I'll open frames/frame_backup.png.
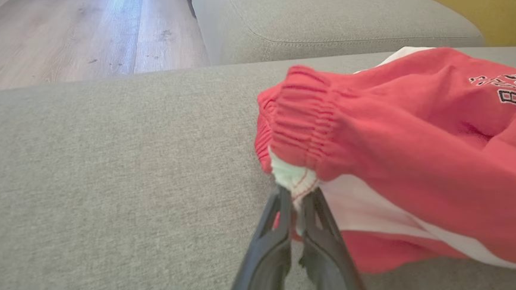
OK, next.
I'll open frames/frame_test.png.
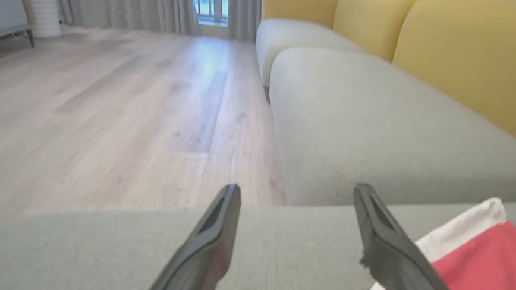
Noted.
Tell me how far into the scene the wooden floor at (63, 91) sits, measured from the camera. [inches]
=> around 64.5 inches
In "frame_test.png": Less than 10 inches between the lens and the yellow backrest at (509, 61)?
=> no
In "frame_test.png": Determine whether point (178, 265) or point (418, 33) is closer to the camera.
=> point (178, 265)
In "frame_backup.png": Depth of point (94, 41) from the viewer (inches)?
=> around 52.6 inches
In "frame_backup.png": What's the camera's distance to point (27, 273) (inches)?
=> around 5.4 inches
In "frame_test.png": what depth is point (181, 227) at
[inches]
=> around 12.9 inches
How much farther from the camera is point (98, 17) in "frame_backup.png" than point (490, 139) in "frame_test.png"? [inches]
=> 37.8 inches
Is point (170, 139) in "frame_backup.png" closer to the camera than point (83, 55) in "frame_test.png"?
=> yes
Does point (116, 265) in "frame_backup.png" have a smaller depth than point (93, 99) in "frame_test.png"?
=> yes
